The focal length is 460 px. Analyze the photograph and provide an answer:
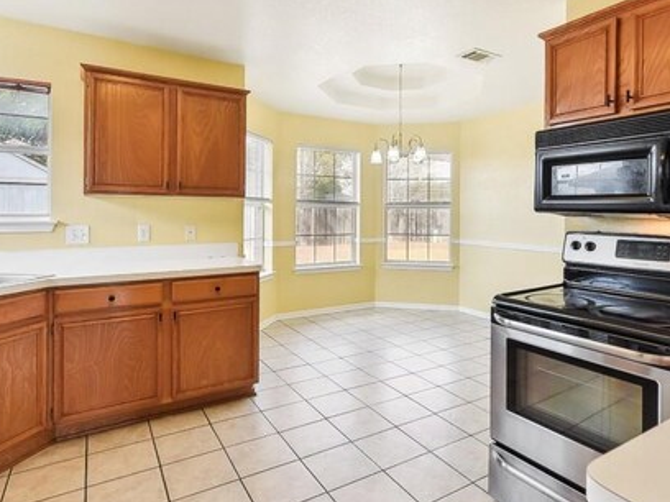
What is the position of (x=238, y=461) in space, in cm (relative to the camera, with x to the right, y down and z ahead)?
(-48, 108, 253)

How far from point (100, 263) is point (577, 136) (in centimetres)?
302

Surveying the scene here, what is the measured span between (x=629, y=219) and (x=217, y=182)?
266cm

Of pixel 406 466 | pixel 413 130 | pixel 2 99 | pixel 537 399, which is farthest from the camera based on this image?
pixel 413 130

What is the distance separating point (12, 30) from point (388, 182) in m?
4.14

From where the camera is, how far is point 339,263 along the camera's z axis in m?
5.95

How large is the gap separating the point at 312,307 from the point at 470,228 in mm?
2193

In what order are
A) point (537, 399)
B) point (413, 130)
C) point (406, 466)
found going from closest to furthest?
point (537, 399)
point (406, 466)
point (413, 130)

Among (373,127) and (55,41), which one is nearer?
(55,41)

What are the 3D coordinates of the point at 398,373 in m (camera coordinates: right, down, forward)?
(0.52, 0.97, 3.77)

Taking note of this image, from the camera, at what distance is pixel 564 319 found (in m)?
1.79

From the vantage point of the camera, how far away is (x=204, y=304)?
10.0 ft

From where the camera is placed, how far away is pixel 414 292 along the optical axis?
603 centimetres

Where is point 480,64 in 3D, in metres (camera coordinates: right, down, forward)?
(1.18, -1.51, 3.52)

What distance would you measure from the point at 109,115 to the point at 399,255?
3.95m

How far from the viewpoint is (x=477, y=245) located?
5600 mm

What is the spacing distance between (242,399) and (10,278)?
1.56 m

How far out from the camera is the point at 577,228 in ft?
7.97

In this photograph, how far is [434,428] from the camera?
9.27 ft

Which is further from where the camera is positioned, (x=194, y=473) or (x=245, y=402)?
(x=245, y=402)

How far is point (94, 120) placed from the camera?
300 cm

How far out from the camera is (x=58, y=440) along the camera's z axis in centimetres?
277

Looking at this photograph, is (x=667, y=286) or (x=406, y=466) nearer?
(x=667, y=286)
